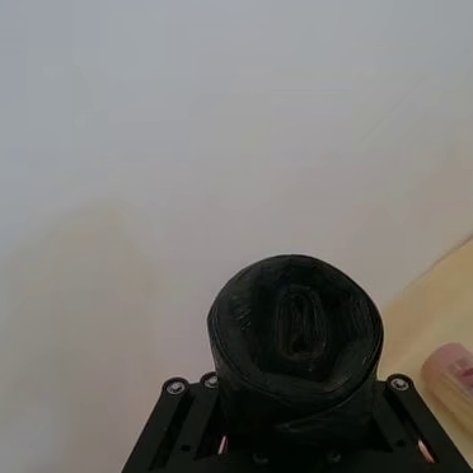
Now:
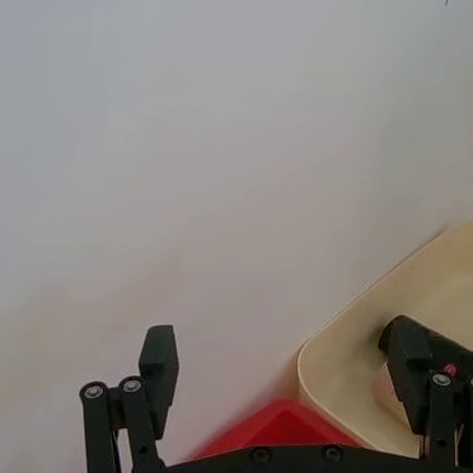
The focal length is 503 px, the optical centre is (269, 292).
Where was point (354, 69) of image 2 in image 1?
[388, 80]
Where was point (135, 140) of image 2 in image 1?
[190, 151]
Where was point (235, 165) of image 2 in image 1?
[278, 173]
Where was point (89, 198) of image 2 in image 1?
[150, 204]
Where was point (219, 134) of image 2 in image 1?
[264, 144]
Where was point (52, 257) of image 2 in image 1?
[118, 256]
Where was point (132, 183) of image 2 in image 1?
[187, 190]
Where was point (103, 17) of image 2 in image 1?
[164, 43]
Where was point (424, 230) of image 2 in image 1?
[459, 235]
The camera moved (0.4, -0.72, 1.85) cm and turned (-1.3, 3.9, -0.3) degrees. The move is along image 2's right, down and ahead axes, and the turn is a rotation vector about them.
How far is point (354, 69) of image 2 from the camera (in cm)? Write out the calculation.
Match in image 1: (388, 80)
Lens distortion: small
With the camera's turn undone = (388, 80) rotated by (1.3, -3.9, 0.3) degrees = (354, 70)
Shift in y = 70 - 69 = 1 px, too small to triangulate
Depth: about 31.0 cm
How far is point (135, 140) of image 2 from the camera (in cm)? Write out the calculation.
Match in image 1: (190, 151)
Lens distortion: small
With the camera's turn undone = (190, 151) rotated by (1.3, -3.9, 0.3) degrees = (155, 136)
Shift in x = 155 - 135 = 20 px
Pixels from centre = 155 - 269 = -114 px
Depth = (focal length * move right - pixels from centre * move ahead) / shift = (503 * 0.4 - (-114) * 1.85) / 20 = (201.2 - (-210.9)) / 20 = 412.1 / 20 = 20.6 cm
